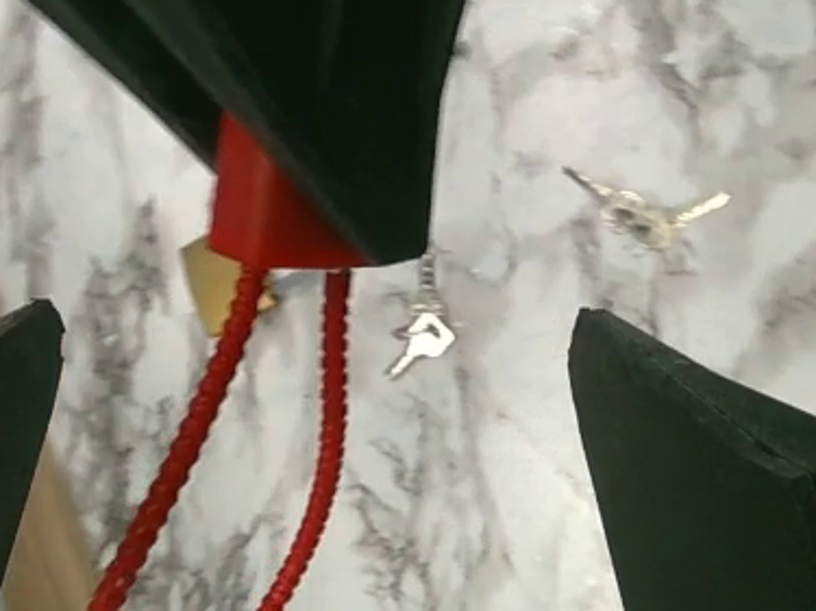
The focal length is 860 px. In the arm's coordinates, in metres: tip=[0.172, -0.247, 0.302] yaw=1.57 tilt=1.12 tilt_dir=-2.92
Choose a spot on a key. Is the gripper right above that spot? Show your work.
Key: at (427, 335)
Where the gripper would land: (598, 370)
Offset right in the image ≈ -0.085 m
Offset up in the image ≈ 0.020 m
Image right, in the arm's axes = (cos(yaw), sin(yaw)) = (cos(1.57), sin(1.57)) = (0.001, 1.000)
Image up, in the arm's axes = (-sin(yaw), cos(yaw)) = (-1.000, 0.001)
Move = offset right × image right + offset up × image up = -0.085 × (0.001, 1.000) + 0.020 × (-1.000, 0.001) = (-0.020, -0.085) m
New position = tip + move = (0.172, -0.247) + (-0.020, -0.085) = (0.152, -0.332) m
Distance to move = √((-0.020)² + (-0.085)²) = 0.087 m
Lined up (within 0.02 m)? 0.087 ≥ 0.02, so no
